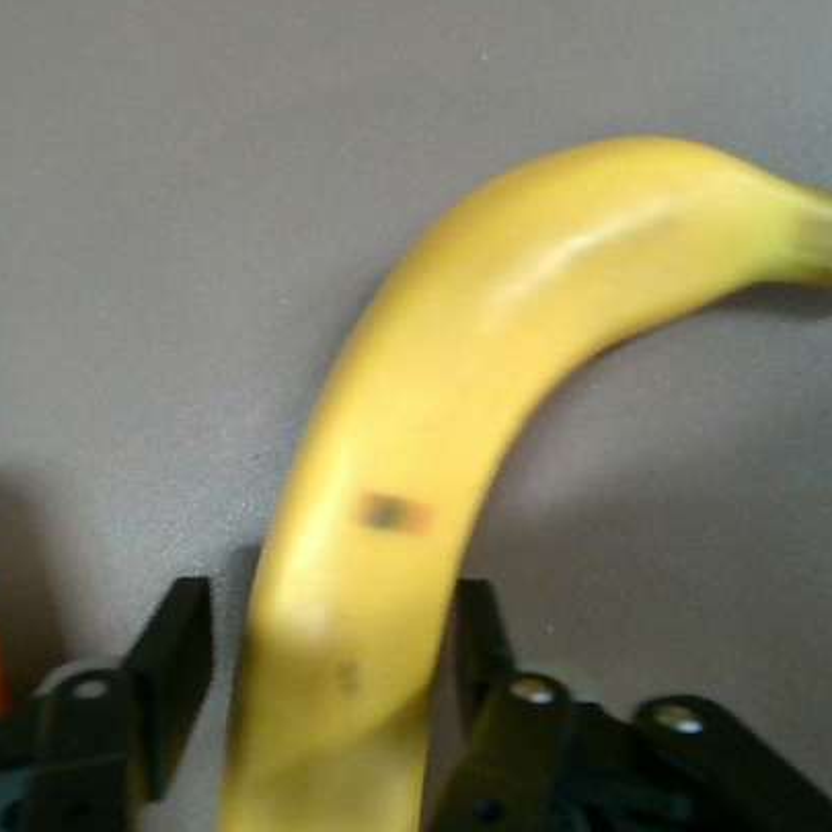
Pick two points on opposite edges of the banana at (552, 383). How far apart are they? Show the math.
True span ≈ 13.7 cm
Edges: (228, 743), (749, 165)
Span in the image = √((749 − 228)² + (743 − 165)²) = 778 px
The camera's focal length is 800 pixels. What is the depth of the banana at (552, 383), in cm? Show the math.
Distance from the camera = focal length × true span / span in the image = 800 × 13.7 / 778 = 14.1 cm
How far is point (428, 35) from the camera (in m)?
0.180
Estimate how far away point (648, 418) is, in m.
0.166
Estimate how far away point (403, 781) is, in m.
0.132
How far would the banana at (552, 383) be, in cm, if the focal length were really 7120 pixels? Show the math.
Distance from the camera = focal length × true span / span in the image = 7120 × 13.7 / 778 = 125.4 cm
